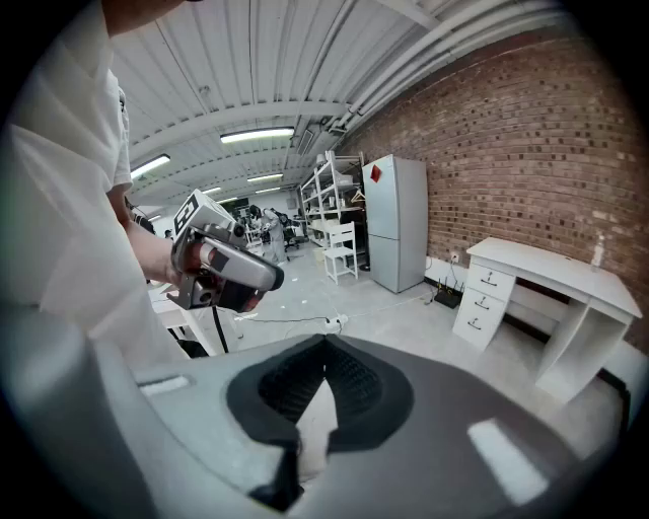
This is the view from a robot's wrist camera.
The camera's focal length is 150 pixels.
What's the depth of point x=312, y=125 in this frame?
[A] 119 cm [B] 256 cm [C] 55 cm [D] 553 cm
[B] 256 cm
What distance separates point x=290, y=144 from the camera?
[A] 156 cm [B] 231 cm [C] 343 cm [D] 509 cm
[C] 343 cm
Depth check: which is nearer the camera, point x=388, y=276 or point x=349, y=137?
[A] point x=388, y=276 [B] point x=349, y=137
[A] point x=388, y=276
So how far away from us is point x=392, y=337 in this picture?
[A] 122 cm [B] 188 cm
[A] 122 cm
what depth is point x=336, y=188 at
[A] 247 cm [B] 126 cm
[A] 247 cm
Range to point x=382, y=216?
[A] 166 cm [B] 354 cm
[A] 166 cm
